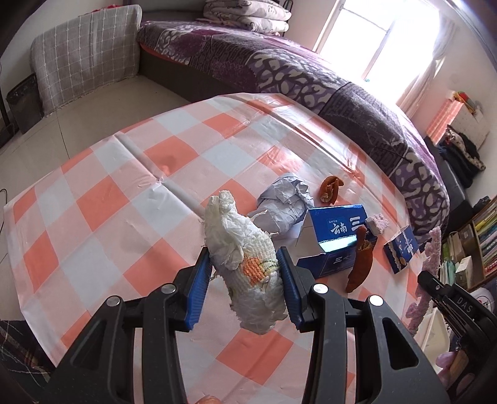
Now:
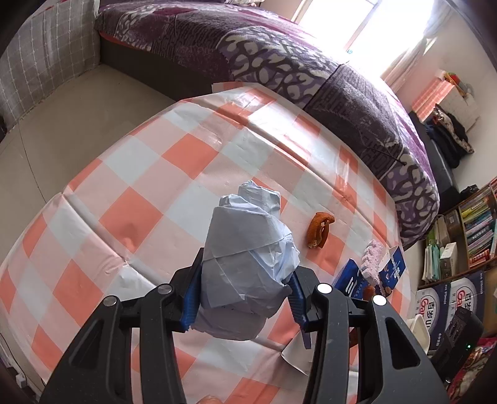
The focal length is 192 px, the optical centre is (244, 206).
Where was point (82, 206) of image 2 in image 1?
[130, 142]
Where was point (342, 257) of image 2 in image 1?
hidden
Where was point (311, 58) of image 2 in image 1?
[324, 74]
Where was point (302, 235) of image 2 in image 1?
[315, 191]
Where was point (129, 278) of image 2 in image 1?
[159, 191]
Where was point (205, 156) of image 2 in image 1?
[236, 127]
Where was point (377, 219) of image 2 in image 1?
[386, 201]
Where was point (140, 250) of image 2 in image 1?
[174, 175]
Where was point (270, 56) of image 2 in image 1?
[290, 71]
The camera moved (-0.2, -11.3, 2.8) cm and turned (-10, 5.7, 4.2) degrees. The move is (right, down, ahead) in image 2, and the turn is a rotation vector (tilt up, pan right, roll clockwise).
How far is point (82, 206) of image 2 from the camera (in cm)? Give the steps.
Same point in image 1: (130, 142)
Lens distortion: too large to triangulate
Depth by eye: about 16.0 cm
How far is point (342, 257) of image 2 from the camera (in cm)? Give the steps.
Same point in image 1: hidden, so can't triangulate
Depth by eye: about 24.7 cm
